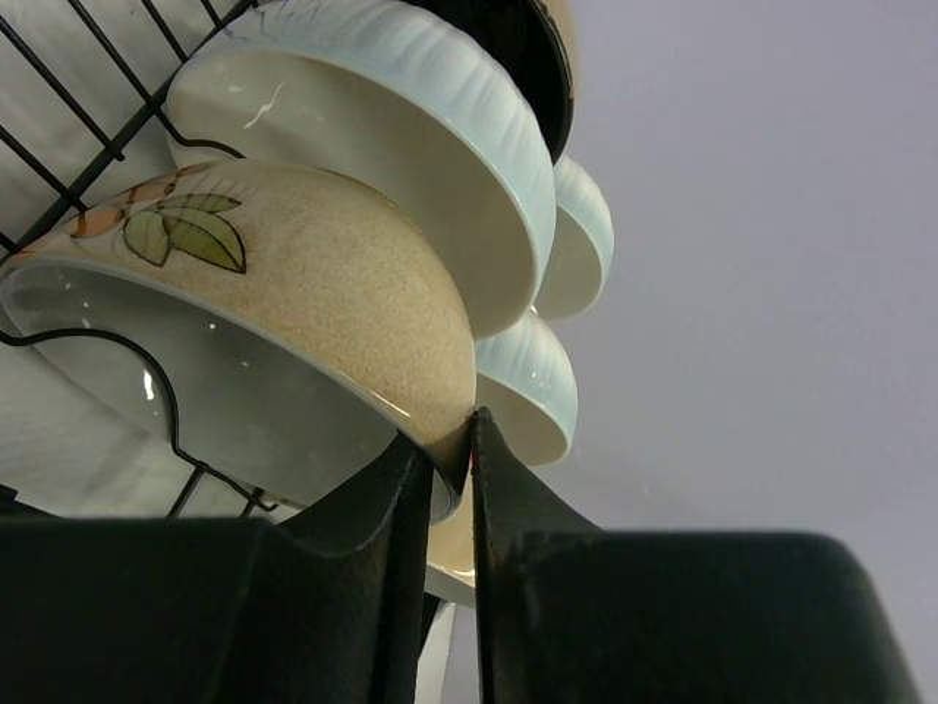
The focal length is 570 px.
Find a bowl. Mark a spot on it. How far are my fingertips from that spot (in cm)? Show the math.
Where the fingertips would meet: at (446, 451), depth ≈ 14.8 cm
Bowl: at (298, 311), depth ≈ 10.3 cm
Ahead = object depth − fingertip depth = 10.3 − 14.8 = -4.5 cm
Right of the fingertips ≈ -2.4 cm
Down from the fingertips ≈ -3.3 cm
Distance = √(ahead² + right² + down²) = √((-4.5)² + (-2.4)² + (-3.3)²) = 6.1 cm
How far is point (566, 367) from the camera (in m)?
0.259
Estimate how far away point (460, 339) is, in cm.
13.7
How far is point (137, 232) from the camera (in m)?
0.103
